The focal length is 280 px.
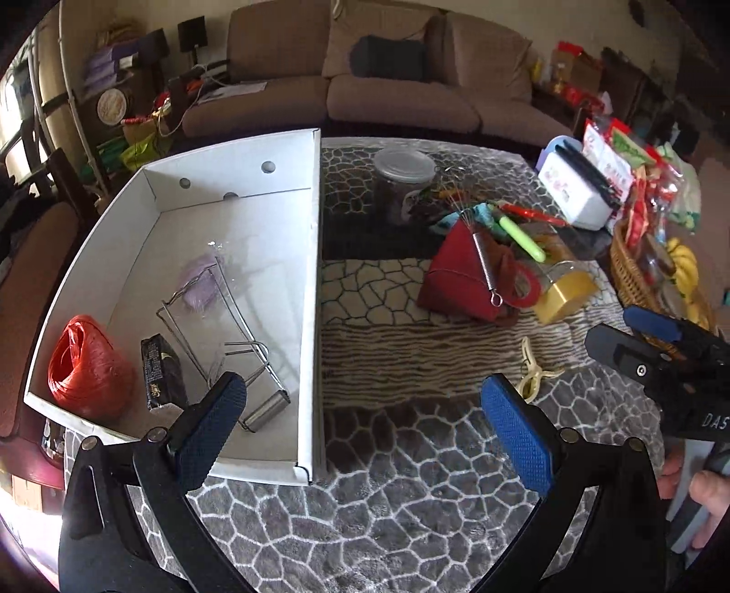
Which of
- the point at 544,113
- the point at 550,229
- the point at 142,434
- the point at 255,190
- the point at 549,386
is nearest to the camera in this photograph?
the point at 142,434

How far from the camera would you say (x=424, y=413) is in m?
0.241

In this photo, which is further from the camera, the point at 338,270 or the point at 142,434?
the point at 338,270

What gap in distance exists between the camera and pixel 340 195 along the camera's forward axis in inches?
17.07

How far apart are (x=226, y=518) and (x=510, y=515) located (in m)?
0.259

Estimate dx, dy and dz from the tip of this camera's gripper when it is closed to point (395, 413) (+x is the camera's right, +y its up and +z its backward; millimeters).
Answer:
(30, -74, -110)

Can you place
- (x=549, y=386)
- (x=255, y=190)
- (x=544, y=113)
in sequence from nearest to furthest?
(x=549, y=386), (x=255, y=190), (x=544, y=113)

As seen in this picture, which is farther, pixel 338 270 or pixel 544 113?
pixel 544 113

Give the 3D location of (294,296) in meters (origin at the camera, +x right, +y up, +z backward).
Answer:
(-0.075, -0.003, -0.303)

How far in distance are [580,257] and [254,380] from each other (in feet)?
1.753

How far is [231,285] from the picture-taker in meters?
0.310

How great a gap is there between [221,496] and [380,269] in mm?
304

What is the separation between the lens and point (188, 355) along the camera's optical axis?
0.251 metres

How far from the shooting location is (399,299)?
317mm

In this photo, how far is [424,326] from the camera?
0.298m

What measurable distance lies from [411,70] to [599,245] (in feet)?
3.848

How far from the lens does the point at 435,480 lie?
20.3 cm

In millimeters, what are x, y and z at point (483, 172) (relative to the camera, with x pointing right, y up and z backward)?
(257, 260, -525)

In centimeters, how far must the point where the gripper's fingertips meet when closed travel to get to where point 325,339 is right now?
15.6

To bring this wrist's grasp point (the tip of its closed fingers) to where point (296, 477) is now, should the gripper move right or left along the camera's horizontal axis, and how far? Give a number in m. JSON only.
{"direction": "left", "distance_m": 0.033}

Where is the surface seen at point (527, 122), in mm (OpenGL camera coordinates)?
(765, 796, -966)

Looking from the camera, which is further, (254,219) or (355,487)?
(254,219)

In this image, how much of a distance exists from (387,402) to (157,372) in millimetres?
211

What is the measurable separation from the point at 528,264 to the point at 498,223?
6.8 centimetres

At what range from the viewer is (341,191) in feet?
1.441

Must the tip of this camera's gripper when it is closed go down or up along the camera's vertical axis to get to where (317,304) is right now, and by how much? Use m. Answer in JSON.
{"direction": "up", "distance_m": 0.027}

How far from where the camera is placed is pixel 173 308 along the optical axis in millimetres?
286
